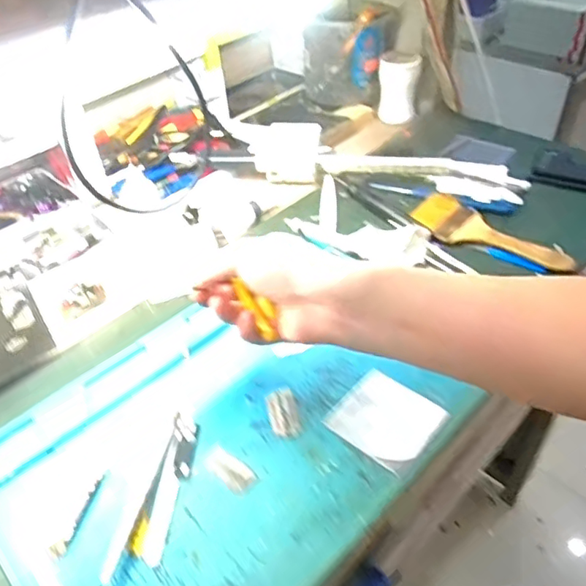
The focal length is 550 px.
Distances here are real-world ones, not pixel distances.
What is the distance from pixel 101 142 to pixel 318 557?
568 mm

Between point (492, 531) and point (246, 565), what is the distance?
917 mm

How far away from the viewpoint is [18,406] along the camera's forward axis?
0.45m

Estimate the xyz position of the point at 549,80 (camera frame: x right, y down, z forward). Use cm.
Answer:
(57.3, -47.7, 124.1)

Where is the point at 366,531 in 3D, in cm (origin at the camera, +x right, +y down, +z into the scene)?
(4.7, 15.3, 35.5)

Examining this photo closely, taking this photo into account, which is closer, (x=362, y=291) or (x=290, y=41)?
(x=362, y=291)

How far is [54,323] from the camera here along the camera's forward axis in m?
0.51

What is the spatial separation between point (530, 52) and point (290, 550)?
1246mm

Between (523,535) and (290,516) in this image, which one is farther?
(523,535)

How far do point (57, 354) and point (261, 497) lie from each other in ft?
0.75

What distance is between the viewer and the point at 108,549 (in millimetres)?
352

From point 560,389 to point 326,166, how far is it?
16.50 inches

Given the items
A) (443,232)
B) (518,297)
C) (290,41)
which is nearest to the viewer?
(518,297)

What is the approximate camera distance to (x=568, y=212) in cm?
58.6

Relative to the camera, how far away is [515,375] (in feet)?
1.02

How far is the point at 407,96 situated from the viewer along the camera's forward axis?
763 millimetres

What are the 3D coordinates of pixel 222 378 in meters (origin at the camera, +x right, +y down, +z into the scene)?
(-0.057, 0.069, 0.452)

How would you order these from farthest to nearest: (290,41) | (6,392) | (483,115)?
1. (290,41)
2. (483,115)
3. (6,392)

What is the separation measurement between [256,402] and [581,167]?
462 millimetres

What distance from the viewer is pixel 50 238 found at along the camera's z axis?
0.61m

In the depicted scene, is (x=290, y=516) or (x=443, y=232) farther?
(x=443, y=232)

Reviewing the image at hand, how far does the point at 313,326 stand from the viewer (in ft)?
1.16

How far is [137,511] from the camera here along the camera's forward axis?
1.207 ft
